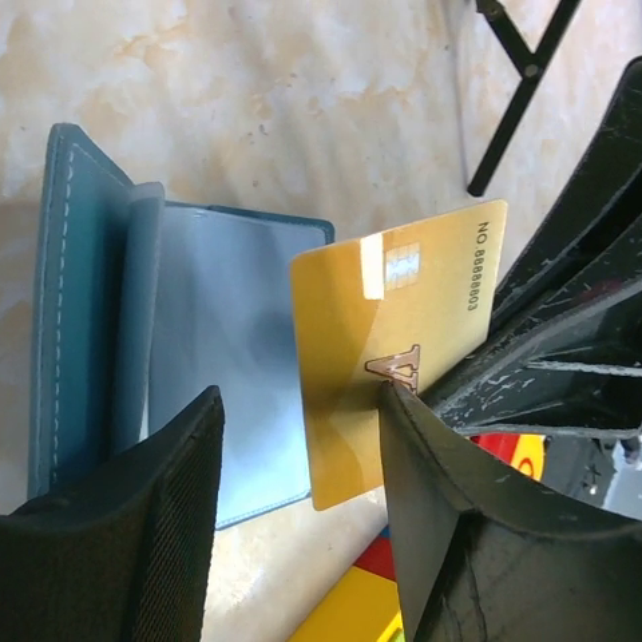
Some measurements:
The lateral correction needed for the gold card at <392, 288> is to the right.
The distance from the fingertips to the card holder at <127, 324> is 4.9 centimeters.
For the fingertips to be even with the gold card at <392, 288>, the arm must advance 0.7 centimeters.
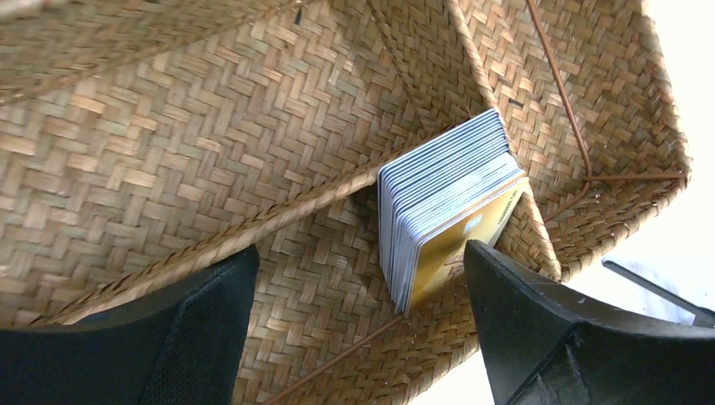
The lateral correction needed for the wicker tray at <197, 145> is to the left.
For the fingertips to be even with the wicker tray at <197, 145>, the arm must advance 3.3 centimeters.
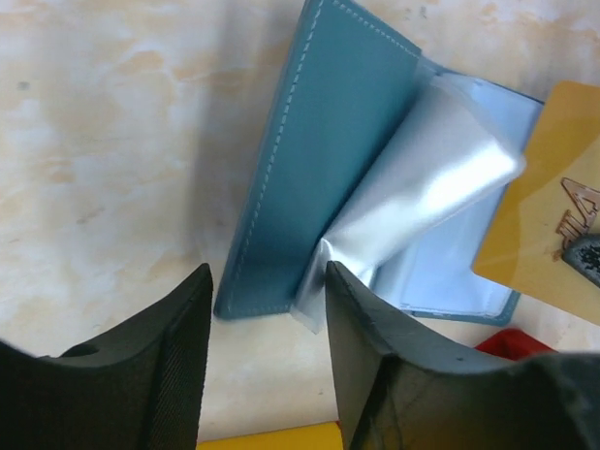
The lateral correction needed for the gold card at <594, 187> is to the right.
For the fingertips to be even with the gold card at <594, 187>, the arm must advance 3.1 centimeters.
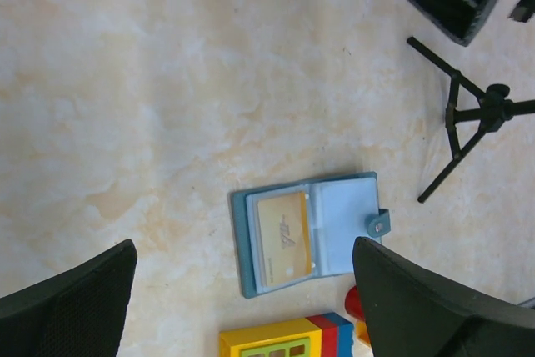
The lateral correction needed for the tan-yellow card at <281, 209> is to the right.
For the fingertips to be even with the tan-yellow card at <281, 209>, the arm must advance 13.4 centimeters.
